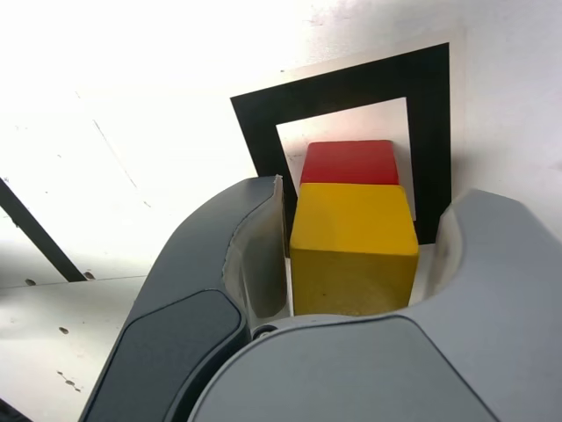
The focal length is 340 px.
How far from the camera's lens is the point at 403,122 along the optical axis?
0.159 metres

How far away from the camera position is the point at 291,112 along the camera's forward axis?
0.541 ft

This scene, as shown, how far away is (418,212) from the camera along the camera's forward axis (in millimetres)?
185

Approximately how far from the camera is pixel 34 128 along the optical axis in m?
0.195

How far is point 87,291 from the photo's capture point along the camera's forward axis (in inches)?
11.09

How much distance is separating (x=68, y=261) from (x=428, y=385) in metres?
0.282

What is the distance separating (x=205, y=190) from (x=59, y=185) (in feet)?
0.324

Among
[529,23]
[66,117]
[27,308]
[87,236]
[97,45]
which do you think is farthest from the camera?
[27,308]

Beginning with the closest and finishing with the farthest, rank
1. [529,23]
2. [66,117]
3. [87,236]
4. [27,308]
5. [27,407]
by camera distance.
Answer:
[529,23] < [66,117] < [87,236] < [27,308] < [27,407]

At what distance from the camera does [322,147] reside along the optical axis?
164mm

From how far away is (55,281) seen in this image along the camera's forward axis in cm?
28.1

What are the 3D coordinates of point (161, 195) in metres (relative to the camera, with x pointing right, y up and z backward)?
(-0.071, 0.010, -0.208)

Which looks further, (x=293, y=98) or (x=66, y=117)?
(x=66, y=117)

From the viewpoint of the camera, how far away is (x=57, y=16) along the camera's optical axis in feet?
0.513

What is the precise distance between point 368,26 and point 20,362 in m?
0.485

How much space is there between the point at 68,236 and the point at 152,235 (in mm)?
68

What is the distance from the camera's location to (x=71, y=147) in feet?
0.650

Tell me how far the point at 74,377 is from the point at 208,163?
0.354 meters

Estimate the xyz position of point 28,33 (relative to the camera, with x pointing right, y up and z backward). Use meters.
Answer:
(-0.120, 0.085, -0.163)

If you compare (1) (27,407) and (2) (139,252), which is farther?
(1) (27,407)

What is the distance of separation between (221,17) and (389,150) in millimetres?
93

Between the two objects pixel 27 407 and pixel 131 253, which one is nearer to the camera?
pixel 131 253

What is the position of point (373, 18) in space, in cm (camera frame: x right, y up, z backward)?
(3.8, 7.7, -13.6)
